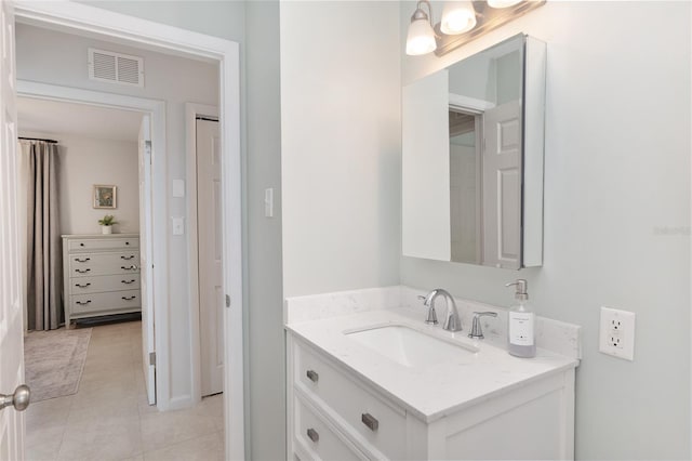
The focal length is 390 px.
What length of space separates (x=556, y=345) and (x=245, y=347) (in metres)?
1.23

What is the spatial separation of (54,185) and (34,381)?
2484 millimetres

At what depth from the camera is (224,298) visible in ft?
5.67

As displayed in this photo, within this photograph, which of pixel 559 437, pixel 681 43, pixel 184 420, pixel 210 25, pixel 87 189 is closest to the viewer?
pixel 681 43

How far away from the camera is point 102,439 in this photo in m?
2.24

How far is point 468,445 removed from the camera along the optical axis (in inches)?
34.6

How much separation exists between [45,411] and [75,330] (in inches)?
85.9

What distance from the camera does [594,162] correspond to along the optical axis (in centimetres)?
103

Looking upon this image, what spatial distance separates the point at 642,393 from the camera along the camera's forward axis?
3.10 feet

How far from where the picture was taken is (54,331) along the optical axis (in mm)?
4355

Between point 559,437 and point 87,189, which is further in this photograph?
point 87,189

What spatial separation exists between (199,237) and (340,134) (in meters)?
1.53

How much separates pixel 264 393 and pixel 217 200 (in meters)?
1.50

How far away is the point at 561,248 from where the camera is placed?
111 centimetres

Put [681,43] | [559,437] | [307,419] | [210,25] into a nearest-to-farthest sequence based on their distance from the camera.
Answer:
[681,43] < [559,437] < [307,419] < [210,25]

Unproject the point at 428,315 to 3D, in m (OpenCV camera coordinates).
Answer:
(0.30, 0.31, 1.43)

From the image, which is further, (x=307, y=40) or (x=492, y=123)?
(x=307, y=40)

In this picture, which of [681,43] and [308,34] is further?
[308,34]

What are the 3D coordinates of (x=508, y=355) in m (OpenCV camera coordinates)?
(0.46, 0.35, 1.11)

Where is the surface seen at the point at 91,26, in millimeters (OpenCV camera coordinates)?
(-934, -747, 1439)

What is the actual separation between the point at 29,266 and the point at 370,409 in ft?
16.3

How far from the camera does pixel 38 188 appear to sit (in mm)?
4414

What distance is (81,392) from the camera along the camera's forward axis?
2.82 meters
